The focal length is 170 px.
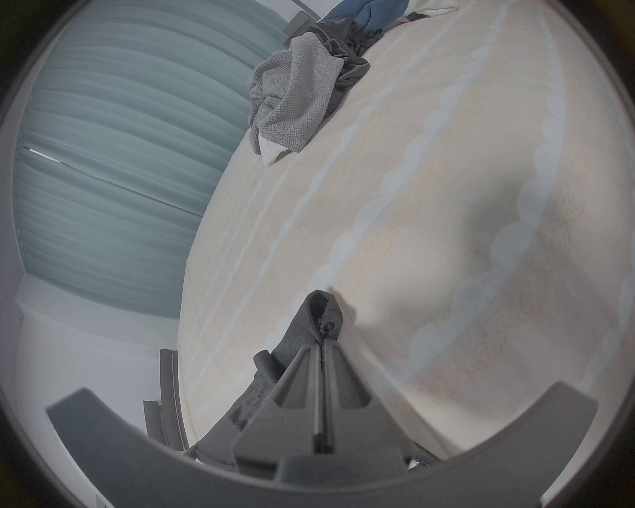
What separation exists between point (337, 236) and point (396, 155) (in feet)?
0.240

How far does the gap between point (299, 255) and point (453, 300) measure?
11.8cm

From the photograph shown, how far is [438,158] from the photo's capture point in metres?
0.083

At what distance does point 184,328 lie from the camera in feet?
1.994

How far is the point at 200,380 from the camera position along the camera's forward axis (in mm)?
300

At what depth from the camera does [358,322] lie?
0.096 m

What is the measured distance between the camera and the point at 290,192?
7.52 inches

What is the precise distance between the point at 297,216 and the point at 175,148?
4.703 feet

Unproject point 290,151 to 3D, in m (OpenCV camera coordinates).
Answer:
(-0.039, -0.153, 0.232)

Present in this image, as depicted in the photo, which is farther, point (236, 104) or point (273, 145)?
point (236, 104)

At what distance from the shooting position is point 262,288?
18.0 cm

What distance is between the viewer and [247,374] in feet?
0.529

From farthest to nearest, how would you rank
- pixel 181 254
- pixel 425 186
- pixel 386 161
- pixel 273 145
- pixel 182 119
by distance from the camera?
pixel 181 254 > pixel 182 119 > pixel 273 145 > pixel 386 161 > pixel 425 186

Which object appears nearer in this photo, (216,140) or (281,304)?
(281,304)

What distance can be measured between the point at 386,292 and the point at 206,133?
1.479m

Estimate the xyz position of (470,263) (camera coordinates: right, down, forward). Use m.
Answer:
(0.072, 0.005, 0.063)

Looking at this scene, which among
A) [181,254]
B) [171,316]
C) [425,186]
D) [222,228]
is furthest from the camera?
[171,316]

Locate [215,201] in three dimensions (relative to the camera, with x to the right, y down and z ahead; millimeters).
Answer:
(-484, -250, 729)

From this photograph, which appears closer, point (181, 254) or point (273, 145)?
point (273, 145)

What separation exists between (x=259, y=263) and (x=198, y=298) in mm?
397

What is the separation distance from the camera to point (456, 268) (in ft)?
0.221

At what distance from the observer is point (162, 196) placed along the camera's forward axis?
1036mm

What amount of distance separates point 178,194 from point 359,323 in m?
1.588
